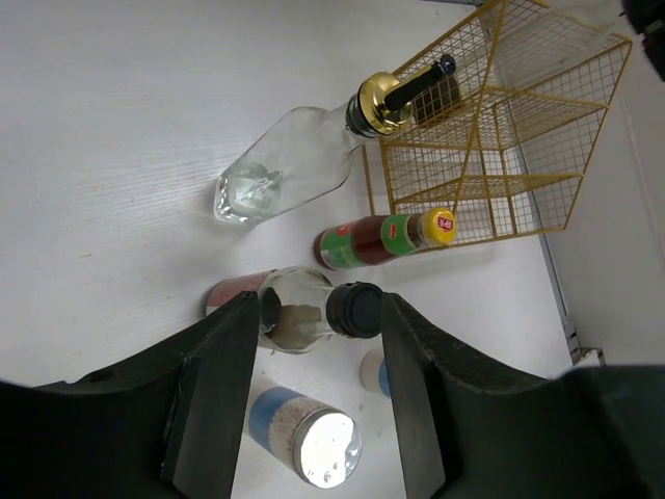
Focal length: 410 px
Prompt: what depth is point <0, 131> at
Reply in plain English.
Response: I'd say 34.5 cm.

Prompt: What's the camera depth reading for point <550, 343>? Reply in plain English.
Response: The camera is 74.1 cm from point <550, 343>.

Prompt: Is the distance from the camera to point <443, 392> greater than the distance to point <307, 393>?
Response: no

Prompt: Camera distance of point <3, 222>? Reply in plain English.
Response: The camera is 34.0 cm from point <3, 222>.

Prompt: Next: point <9, 117> or point <531, 349>, which is closer to the camera? Reply in plain English.
Response: Going with point <9, 117>.

Prompt: How much distance lies between point <443, 392> and point <9, 117>, point to point? Reply in plain English.
Response: I'd say 43.6 cm.

